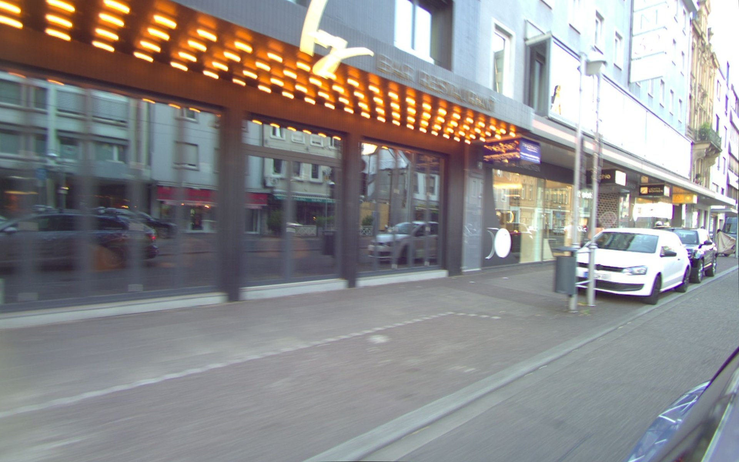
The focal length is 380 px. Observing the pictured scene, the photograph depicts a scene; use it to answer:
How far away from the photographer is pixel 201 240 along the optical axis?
269 inches

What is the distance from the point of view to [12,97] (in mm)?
4735

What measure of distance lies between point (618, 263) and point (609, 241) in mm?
2672

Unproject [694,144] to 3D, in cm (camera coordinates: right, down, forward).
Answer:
(2102, -503, 2437)

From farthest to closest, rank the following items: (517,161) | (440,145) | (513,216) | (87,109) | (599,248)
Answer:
(513,216) → (517,161) → (440,145) → (599,248) → (87,109)

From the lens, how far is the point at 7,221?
15.4 feet

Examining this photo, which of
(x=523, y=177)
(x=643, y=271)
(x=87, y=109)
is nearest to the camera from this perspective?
(x=87, y=109)

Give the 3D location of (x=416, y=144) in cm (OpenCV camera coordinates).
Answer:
(119, -183, 882)

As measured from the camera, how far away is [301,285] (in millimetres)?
6958

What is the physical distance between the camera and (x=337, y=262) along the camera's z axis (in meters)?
7.67

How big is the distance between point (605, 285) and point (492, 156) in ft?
12.6

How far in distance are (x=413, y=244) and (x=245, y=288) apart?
540 centimetres

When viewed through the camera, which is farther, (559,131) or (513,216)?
(513,216)

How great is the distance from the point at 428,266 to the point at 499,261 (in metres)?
3.01

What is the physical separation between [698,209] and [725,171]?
15584mm

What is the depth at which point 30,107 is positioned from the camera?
4607 mm

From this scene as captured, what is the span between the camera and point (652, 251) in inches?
306

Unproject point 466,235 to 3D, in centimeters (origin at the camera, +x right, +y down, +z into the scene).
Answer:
(271, 21, 1014)

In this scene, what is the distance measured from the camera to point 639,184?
17418mm

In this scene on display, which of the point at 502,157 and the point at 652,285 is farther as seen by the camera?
the point at 502,157

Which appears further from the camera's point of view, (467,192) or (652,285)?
(467,192)

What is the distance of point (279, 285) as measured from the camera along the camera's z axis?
669 centimetres

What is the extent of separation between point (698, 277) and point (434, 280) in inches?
314
